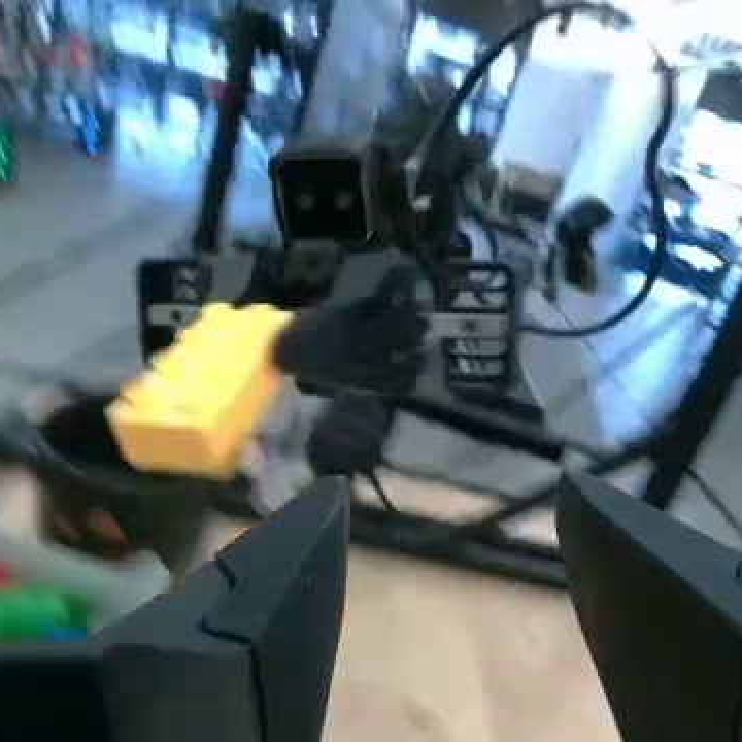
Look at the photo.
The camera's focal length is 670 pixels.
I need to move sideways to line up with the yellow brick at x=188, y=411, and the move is 0.070 m left.
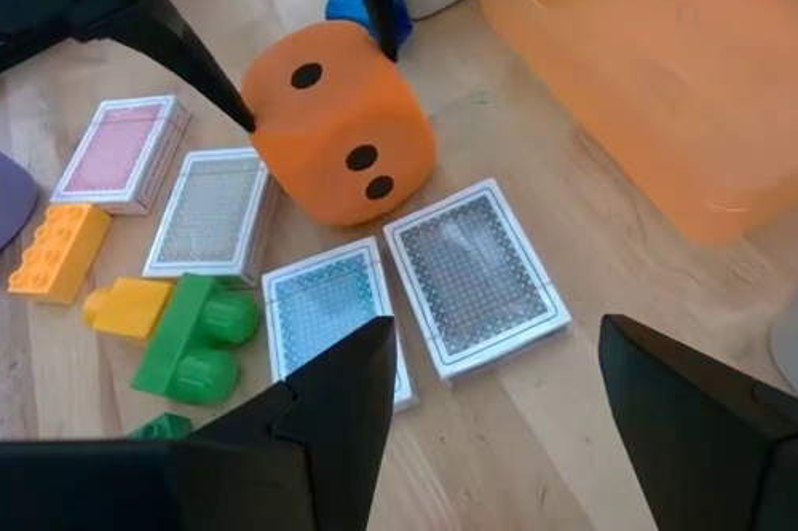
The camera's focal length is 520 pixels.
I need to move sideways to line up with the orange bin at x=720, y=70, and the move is 0.152 m right.
